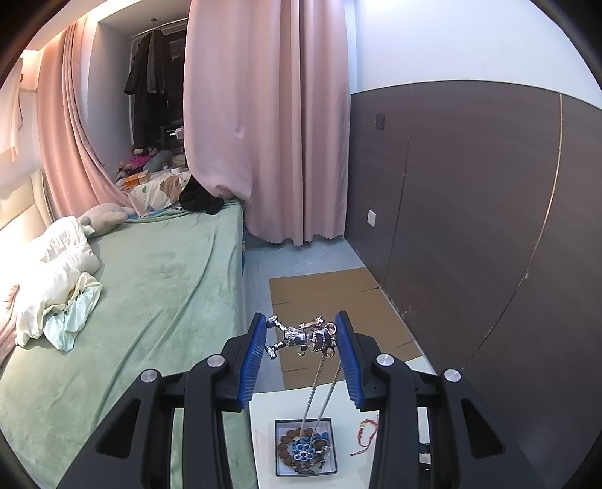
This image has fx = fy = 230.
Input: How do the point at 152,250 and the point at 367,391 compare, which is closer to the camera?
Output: That's the point at 367,391.
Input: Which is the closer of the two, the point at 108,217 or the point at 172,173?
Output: Looks like the point at 108,217.
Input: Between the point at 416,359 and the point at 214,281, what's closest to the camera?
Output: The point at 416,359, it seems.
